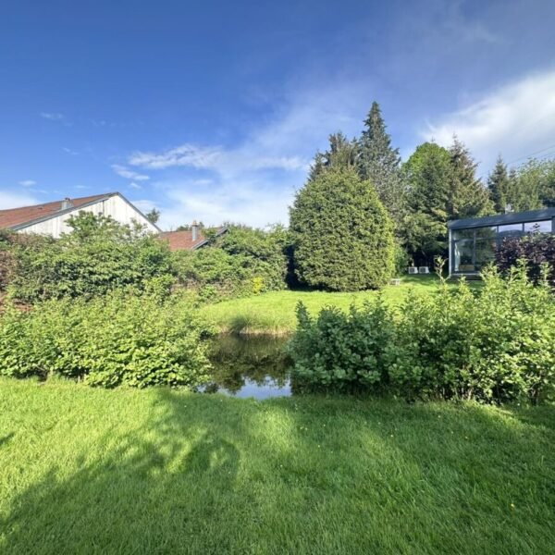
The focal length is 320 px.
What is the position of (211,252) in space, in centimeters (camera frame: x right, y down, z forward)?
(-276, -106, 1352)

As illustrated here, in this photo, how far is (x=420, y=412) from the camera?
3143 mm

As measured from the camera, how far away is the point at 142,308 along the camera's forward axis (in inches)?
206

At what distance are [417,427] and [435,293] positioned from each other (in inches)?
85.4

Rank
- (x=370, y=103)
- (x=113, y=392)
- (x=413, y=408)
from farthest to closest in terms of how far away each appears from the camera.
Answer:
1. (x=370, y=103)
2. (x=113, y=392)
3. (x=413, y=408)

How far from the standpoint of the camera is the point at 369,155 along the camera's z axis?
25328 mm

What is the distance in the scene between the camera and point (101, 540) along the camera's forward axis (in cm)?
166

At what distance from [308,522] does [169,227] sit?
5256 centimetres

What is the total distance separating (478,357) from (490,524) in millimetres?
1917

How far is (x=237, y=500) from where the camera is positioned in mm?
1948

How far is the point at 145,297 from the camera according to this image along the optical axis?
7145mm

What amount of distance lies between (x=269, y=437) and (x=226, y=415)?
685 millimetres

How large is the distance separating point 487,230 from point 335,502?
1751 cm

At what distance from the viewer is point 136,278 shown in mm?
10617

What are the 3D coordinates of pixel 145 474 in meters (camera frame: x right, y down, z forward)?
(-0.91, 1.36, 2.23)

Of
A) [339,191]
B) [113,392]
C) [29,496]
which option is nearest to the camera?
[29,496]

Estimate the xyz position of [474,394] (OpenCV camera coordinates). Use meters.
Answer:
(2.19, 1.30, 3.60)

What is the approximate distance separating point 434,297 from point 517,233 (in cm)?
1411

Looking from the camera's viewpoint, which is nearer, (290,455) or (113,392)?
(290,455)

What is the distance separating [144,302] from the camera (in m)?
6.24

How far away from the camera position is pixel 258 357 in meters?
7.31

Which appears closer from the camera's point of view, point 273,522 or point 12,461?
point 273,522
